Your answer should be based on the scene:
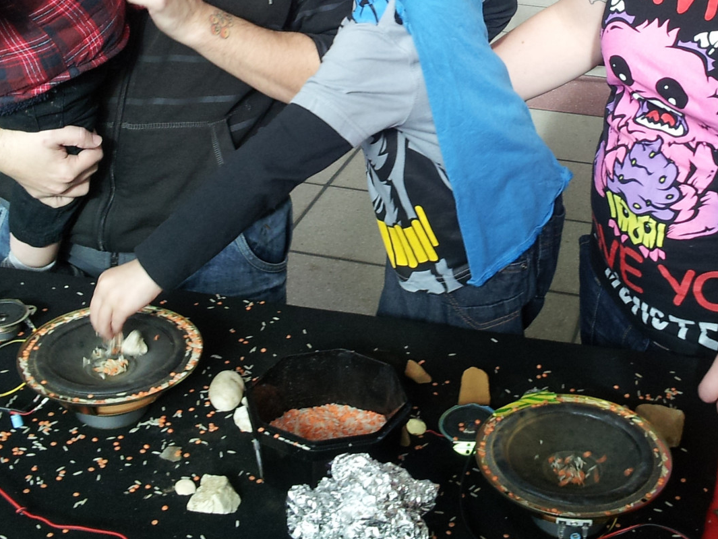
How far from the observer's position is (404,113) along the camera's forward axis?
1.09 meters

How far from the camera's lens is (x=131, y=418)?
3.14ft

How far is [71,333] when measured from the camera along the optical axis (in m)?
1.05

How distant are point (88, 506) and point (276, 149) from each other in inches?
18.3

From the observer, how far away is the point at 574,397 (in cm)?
92

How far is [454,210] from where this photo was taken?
3.92 ft

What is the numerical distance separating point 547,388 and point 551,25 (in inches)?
22.9

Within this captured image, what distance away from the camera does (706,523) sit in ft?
2.72

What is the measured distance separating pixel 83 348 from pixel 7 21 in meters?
0.45

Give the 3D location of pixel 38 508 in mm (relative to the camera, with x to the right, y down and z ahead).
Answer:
(-344, 256, 851)

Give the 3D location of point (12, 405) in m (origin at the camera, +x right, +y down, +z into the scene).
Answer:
(-0.43, 0.17, 0.99)

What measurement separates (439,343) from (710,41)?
509mm

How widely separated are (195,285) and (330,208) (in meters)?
1.44

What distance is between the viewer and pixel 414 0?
1.04 metres

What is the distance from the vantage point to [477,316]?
130cm

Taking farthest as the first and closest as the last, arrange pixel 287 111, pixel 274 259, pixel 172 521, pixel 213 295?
1. pixel 274 259
2. pixel 213 295
3. pixel 287 111
4. pixel 172 521

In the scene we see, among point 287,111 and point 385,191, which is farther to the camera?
point 385,191

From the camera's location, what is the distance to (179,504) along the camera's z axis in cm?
86

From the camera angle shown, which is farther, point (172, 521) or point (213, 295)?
point (213, 295)

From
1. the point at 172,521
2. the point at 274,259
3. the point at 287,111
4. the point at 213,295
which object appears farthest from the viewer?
the point at 274,259

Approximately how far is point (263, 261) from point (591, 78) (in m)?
2.86

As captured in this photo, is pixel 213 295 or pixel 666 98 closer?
pixel 666 98

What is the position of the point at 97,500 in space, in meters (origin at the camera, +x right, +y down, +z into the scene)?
(-0.28, 0.25, 0.86)
